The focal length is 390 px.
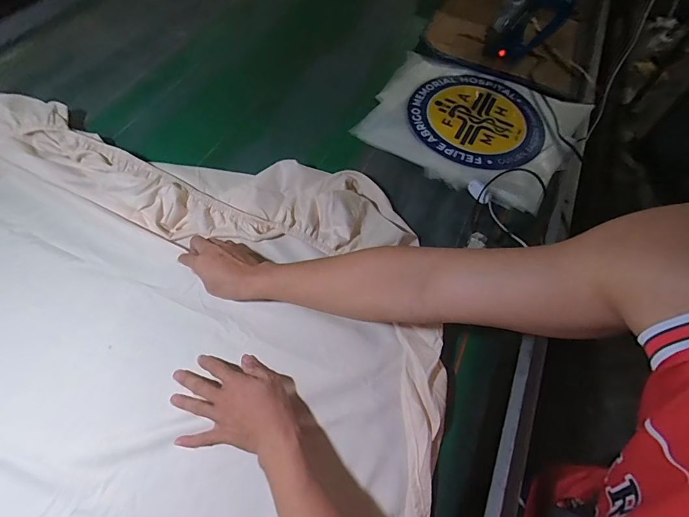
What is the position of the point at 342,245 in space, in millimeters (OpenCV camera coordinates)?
(-4, -21, 632)

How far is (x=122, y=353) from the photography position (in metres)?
0.552

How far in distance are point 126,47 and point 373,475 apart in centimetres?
99.0

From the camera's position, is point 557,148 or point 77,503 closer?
point 77,503

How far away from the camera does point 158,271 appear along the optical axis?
0.604 m

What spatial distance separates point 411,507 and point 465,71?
918 mm

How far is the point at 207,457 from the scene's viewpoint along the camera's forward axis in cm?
48.3

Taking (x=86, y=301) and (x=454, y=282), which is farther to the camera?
(x=86, y=301)

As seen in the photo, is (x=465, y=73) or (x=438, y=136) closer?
(x=438, y=136)

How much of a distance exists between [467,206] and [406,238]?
0.161m

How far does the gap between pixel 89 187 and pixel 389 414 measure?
595 mm

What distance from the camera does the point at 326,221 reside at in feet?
2.127

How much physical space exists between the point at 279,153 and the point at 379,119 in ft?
0.754

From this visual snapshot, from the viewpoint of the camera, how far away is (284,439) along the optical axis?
1.456ft

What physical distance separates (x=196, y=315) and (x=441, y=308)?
377 mm

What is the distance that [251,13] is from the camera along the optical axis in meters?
1.388

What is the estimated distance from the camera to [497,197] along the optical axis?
29.31 inches

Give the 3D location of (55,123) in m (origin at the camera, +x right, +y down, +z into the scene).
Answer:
(-0.513, -0.239, 0.685)

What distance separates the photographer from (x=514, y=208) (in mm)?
756

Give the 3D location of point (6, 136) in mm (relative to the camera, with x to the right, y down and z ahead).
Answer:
(-576, -208, 660)

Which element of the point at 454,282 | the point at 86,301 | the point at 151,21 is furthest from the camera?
the point at 151,21

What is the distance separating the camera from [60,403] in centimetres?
50.4

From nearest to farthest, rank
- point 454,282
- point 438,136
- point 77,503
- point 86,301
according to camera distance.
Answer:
point 454,282
point 77,503
point 86,301
point 438,136
